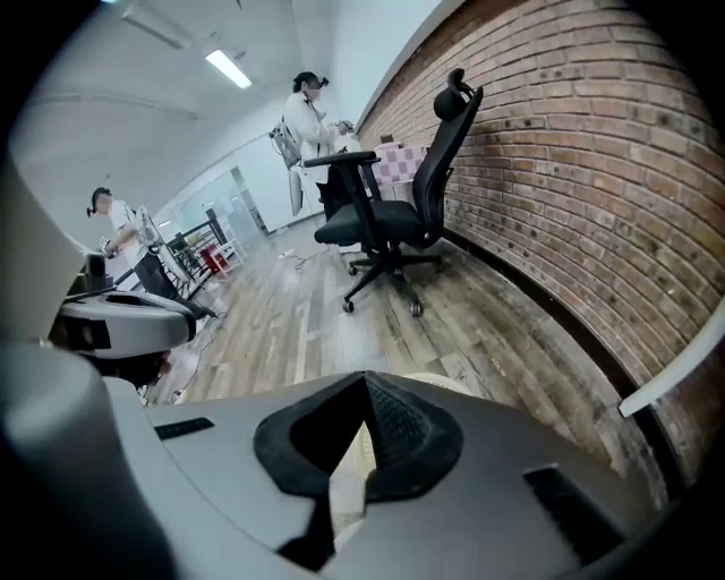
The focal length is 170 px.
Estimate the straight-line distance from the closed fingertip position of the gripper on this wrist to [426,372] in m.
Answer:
0.615

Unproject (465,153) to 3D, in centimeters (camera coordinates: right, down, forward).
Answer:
(59.2, -79.2, 76.4)

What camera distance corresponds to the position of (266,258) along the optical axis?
2300mm

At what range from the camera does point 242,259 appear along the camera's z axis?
2719 mm

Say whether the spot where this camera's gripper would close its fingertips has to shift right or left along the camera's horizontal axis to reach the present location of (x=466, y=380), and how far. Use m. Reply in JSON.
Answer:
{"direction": "right", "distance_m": 0.377}

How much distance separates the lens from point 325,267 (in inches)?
59.88

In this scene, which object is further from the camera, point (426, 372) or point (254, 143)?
point (254, 143)

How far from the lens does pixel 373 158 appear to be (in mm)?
468

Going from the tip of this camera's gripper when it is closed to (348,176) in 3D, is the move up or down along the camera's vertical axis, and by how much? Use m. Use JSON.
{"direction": "up", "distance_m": 0.423}

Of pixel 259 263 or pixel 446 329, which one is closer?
pixel 446 329

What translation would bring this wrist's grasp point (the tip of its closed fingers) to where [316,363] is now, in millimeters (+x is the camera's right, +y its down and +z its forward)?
(-222, 308, 660)

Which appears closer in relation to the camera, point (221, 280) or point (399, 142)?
point (399, 142)

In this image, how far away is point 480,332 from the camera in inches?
25.44

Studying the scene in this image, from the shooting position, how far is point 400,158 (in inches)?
40.77

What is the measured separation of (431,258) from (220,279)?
3129mm

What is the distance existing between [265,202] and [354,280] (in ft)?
11.585

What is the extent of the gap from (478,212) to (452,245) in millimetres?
381

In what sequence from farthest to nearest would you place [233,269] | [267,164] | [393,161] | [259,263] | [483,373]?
[267,164], [233,269], [259,263], [393,161], [483,373]

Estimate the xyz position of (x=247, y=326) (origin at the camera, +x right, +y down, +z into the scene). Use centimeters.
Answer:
(-89.0, 29.6, 113.9)

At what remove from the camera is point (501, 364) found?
1.693 feet

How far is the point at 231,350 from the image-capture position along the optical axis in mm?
980

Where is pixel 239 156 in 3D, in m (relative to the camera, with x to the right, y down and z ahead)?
(-2.674, -2.815, 2.633)

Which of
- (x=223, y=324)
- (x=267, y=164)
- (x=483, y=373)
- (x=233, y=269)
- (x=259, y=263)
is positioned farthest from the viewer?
(x=267, y=164)

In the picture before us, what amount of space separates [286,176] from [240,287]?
2708 mm

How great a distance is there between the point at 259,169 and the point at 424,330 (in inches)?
168.49

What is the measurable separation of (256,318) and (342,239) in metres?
0.987

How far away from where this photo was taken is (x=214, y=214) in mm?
3191
